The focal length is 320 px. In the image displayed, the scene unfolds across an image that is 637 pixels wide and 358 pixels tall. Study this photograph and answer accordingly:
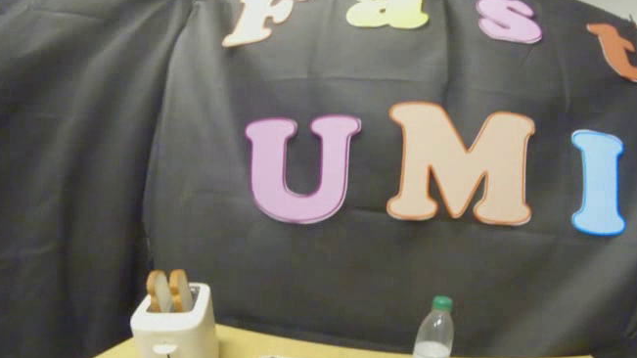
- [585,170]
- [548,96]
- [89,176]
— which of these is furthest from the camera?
[89,176]

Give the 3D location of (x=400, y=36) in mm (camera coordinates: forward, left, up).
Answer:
(764, -199, 453)

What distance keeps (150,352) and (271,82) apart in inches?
30.45

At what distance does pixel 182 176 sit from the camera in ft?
2.914

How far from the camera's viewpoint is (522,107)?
0.652 m

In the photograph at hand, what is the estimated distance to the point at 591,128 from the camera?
0.584m

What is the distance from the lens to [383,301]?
678mm

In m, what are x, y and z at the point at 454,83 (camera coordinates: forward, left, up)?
(0.708, -0.315, 0.287)

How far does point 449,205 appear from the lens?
66.9cm

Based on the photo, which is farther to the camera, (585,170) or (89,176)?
(89,176)

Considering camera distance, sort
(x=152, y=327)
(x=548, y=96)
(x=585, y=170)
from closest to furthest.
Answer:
(x=152, y=327) → (x=585, y=170) → (x=548, y=96)

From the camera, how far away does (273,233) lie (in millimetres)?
779

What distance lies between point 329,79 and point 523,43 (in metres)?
0.546

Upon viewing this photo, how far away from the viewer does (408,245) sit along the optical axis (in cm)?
68.1

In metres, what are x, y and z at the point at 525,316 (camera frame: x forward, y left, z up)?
(0.566, -0.487, -0.338)

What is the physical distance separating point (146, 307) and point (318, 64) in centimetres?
75.7

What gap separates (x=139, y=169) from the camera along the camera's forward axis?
92.6 centimetres

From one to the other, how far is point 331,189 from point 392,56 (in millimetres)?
428

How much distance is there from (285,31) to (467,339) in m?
1.073

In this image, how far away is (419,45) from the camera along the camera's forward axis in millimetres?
746

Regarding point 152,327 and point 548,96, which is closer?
point 152,327

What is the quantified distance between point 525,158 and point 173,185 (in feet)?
3.079

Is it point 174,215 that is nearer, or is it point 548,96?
point 548,96
